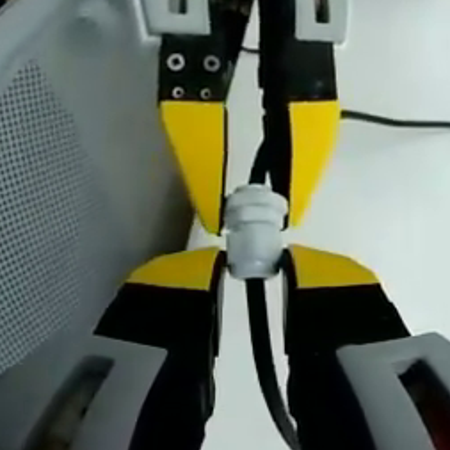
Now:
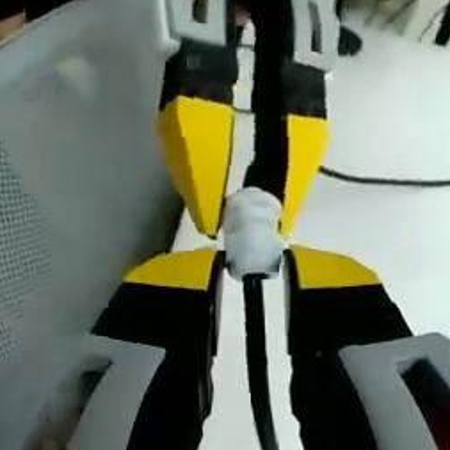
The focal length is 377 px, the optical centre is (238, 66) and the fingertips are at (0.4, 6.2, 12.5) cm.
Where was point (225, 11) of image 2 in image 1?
out of view
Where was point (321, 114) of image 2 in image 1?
[329, 95]
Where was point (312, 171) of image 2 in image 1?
[324, 155]
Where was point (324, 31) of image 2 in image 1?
out of view
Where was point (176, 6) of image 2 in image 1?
out of view
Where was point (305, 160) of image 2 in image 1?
[313, 147]
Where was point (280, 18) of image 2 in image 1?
out of view
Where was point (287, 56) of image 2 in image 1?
[288, 33]
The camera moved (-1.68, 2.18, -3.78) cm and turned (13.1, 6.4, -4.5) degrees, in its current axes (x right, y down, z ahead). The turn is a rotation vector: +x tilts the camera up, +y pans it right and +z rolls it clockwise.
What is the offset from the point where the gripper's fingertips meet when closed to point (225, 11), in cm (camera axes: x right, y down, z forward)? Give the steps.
Same point in image 1: out of view, so can't triangulate
Depth ~ 14.5 cm
Right of the camera = (x - centre x) * depth / focal length = (225 - 238) * 14.5 / 377 = -0.5 cm
Down from the camera = (y - centre y) * depth / focal length = (11 - 66) * 14.5 / 377 = -2.1 cm
Offset = (right, down, depth) - fingertips = (-0.5, -2.1, 14.5) - (0.4, 6.2, 12.5) = (-0.9, -8.3, 2.0) cm
Between the fingers? no
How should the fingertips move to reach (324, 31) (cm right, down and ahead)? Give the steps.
Same point in image 1: out of view, so can't triangulate
Depth ~ 16.6 cm
Right of the camera = (x - centre x) * depth / focal length = (324 - 238) * 16.6 / 377 = 3.8 cm
Down from the camera = (y - centre y) * depth / focal length = (31 - 66) * 16.6 / 377 = -1.5 cm
Offset = (right, down, depth) - fingertips = (3.8, -1.5, 16.6) - (0.4, 6.2, 12.5) = (3.4, -7.7, 4.1) cm
Between the fingers? no
